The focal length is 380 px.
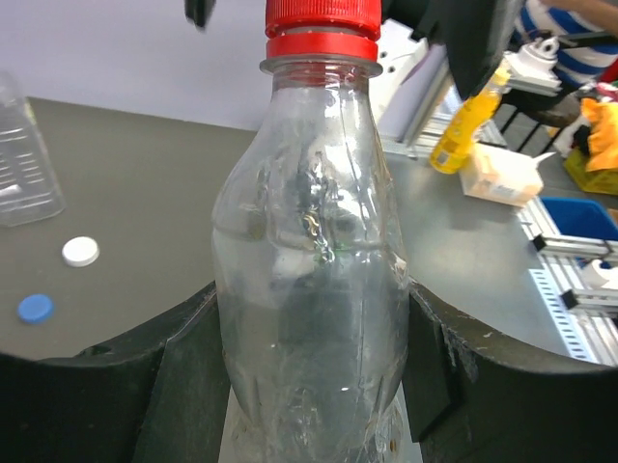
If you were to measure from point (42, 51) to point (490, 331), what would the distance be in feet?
2.693

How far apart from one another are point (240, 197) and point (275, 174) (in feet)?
0.036

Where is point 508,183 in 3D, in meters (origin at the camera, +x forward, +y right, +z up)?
(0.747, 0.388, 0.097)

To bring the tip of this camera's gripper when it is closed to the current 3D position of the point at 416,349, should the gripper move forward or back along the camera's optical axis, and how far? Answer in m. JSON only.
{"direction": "back", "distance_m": 0.040}

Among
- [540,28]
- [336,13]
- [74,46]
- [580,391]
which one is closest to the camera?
[580,391]

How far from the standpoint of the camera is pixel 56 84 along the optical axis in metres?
0.681

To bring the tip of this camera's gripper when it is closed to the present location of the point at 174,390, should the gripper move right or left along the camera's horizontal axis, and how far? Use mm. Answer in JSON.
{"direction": "left", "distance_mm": 31}

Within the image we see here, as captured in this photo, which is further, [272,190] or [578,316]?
[578,316]

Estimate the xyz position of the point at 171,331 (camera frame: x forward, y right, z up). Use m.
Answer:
(0.089, -0.034, -0.023)

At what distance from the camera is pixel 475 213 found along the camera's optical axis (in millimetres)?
762

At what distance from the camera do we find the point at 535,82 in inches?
47.07

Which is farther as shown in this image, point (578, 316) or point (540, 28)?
point (540, 28)

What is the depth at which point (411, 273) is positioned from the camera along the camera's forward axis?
24.47 inches

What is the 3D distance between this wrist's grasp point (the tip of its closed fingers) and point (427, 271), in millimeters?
522

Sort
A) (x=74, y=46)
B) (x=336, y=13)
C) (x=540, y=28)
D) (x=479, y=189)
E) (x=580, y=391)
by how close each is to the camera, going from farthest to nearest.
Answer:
(x=540, y=28) → (x=479, y=189) → (x=74, y=46) → (x=336, y=13) → (x=580, y=391)

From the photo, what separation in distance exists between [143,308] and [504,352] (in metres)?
0.484

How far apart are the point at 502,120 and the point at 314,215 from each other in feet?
6.199

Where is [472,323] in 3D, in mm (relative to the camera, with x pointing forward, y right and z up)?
(92, 39, -23)

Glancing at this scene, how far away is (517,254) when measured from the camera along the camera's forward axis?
716 mm

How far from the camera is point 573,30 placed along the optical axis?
47.53 inches

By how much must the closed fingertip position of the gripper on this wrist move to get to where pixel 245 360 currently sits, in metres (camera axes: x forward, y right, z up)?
(-0.048, -0.019, -0.015)

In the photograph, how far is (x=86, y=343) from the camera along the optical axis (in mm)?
435

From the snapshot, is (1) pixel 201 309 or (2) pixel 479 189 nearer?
(1) pixel 201 309

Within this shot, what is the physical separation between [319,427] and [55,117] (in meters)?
0.753

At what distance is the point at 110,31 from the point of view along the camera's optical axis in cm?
62.3

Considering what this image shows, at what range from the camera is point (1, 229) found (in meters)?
0.496

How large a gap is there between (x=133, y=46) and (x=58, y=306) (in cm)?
45.2
